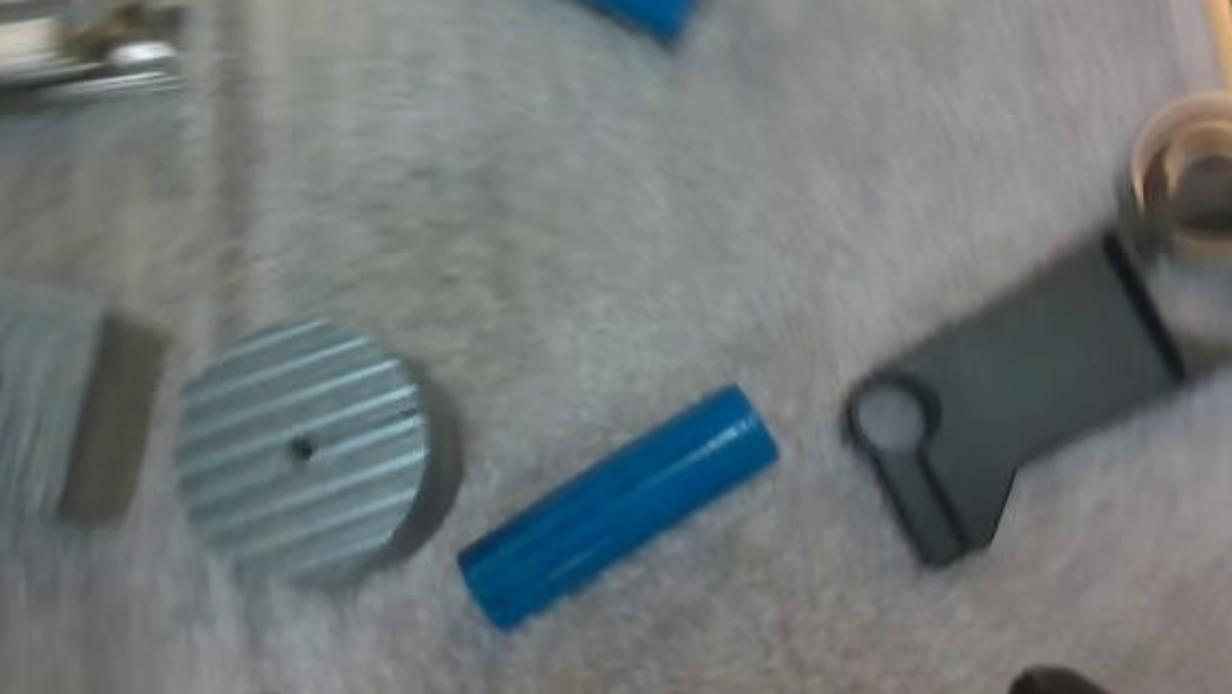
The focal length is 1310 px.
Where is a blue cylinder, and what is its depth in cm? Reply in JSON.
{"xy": [710, 448], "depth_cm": 25.1}
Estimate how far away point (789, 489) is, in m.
0.26
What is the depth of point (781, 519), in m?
0.26
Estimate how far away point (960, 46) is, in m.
0.27
